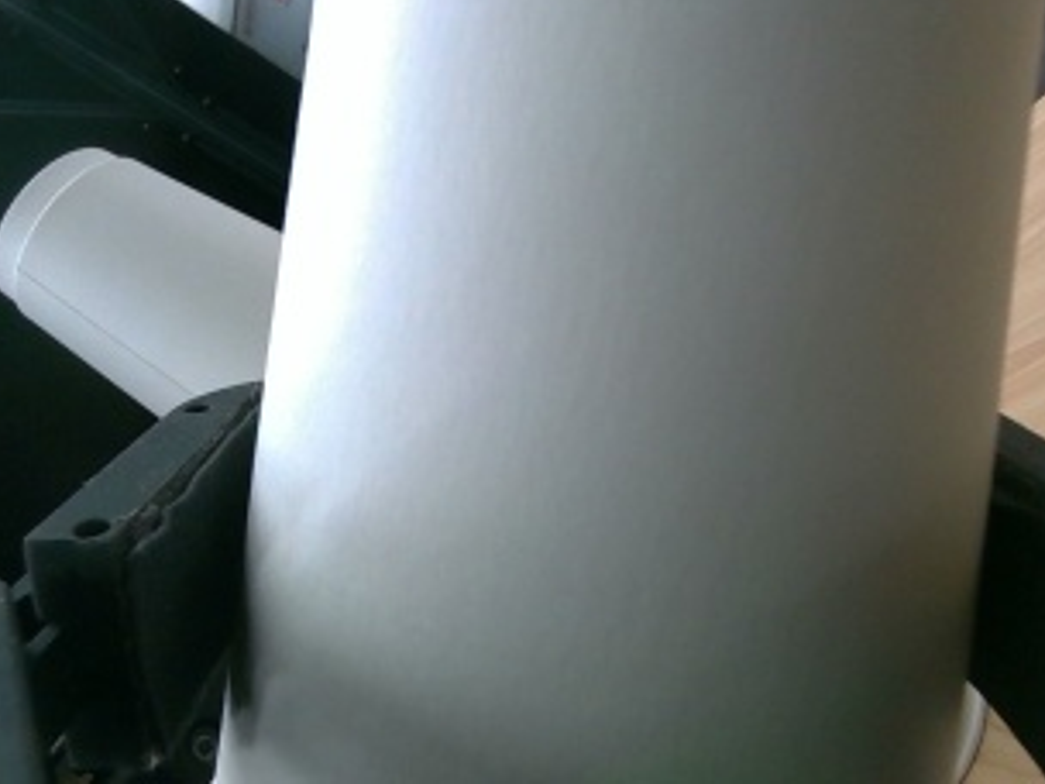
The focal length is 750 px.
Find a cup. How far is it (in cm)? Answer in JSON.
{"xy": [641, 304], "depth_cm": 5.5}
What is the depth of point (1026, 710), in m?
0.073
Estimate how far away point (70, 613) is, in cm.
6.2
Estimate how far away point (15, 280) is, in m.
0.230
